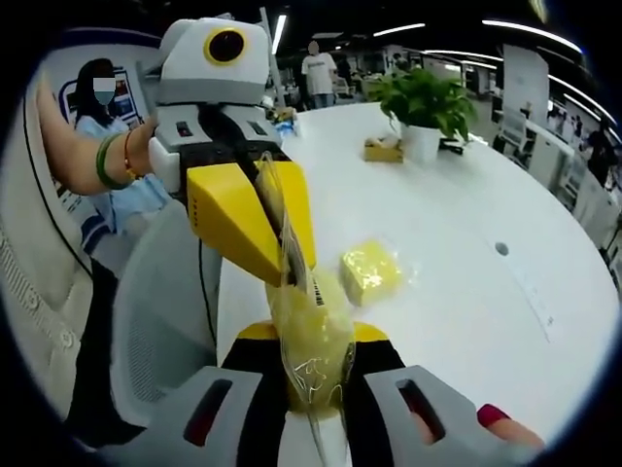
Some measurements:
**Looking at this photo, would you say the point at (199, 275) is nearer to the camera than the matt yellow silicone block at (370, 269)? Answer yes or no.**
No

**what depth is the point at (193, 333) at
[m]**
About 0.291 m

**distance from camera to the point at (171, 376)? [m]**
About 0.208 m

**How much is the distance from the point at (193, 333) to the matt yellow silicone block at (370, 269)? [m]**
About 0.329 m

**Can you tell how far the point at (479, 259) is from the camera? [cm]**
About 31.0 cm

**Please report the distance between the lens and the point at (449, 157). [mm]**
About 626 mm

